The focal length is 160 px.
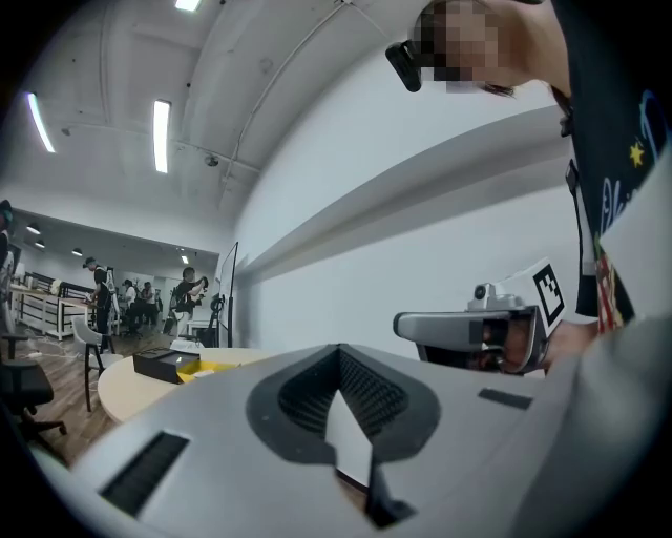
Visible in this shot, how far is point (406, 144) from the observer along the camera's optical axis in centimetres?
42.8

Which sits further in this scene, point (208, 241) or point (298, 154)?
point (208, 241)

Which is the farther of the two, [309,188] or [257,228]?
[257,228]

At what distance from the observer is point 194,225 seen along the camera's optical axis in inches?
100.82

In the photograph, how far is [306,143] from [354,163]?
0.77 metres

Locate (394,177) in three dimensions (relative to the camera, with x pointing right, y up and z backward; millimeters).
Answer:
(204, 328, -503)

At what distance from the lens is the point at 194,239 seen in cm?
254.3

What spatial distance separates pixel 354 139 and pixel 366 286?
27.65 inches

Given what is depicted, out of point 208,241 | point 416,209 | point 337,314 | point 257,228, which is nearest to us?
point 416,209

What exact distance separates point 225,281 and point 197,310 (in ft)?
3.69

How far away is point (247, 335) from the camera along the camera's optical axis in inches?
69.31

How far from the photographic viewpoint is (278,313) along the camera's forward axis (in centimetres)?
120.8

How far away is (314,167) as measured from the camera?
2.788ft

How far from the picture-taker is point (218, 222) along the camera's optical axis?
293.5 centimetres

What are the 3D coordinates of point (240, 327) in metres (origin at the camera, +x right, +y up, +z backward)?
(-1.389, -0.850, -2.015)

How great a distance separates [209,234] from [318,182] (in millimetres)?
3268

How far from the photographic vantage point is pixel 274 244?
104.7 cm
